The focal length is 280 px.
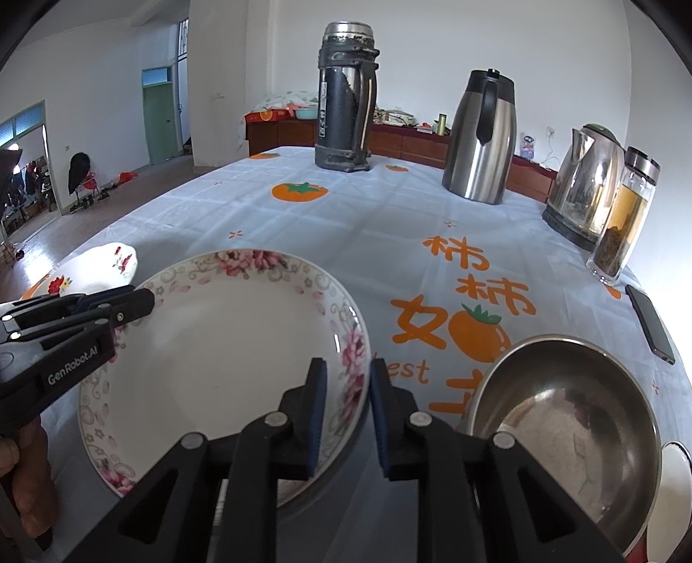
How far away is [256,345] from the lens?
0.532 feet

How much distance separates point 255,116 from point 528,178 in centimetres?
243.7

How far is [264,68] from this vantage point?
2.26 m

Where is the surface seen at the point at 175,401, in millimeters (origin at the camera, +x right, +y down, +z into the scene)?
(-102, 70, 130)

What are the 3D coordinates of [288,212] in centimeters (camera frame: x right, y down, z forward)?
(-7.5, -9.1, 35.1)

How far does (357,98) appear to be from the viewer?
44.6 centimetres

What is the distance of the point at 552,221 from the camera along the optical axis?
0.42 m

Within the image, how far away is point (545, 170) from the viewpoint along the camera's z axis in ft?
5.39

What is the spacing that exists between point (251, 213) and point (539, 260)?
39.3 centimetres

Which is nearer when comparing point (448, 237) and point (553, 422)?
point (553, 422)

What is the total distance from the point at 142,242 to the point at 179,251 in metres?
0.09

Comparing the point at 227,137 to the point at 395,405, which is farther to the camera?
the point at 227,137

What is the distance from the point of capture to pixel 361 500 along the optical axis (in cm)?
10.2

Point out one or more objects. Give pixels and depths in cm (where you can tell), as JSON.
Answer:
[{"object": "white dish", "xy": [676, 498]}, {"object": "pink-flowered plate", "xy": [217, 363], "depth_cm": 15.3}, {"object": "white red-flowered plate", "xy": [98, 268]}, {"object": "steel bowl", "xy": [573, 431]}, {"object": "phone", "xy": [651, 322]}]

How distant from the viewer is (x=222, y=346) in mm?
162

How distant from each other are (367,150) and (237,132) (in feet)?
10.27

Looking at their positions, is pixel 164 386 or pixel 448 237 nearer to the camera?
pixel 164 386

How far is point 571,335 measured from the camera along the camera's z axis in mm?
197
